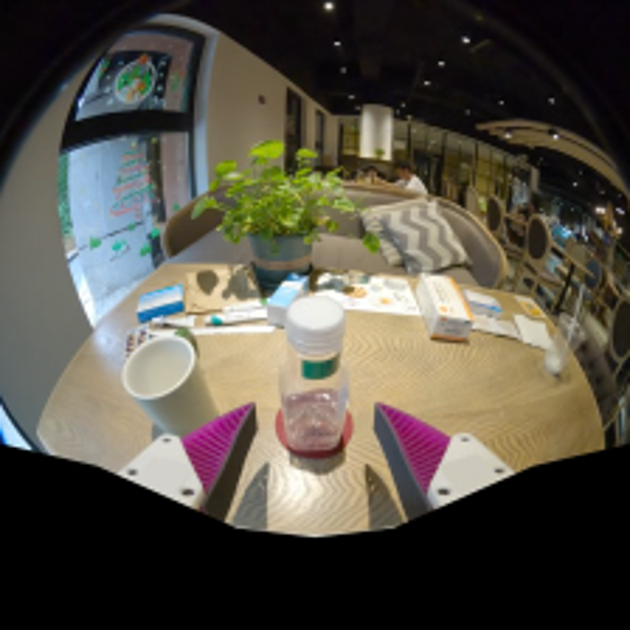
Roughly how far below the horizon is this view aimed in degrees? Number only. 36
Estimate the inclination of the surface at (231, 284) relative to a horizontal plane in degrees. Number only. 27
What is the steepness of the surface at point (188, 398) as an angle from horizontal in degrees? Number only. 89
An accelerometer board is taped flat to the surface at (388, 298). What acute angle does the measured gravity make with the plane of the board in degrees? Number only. 89
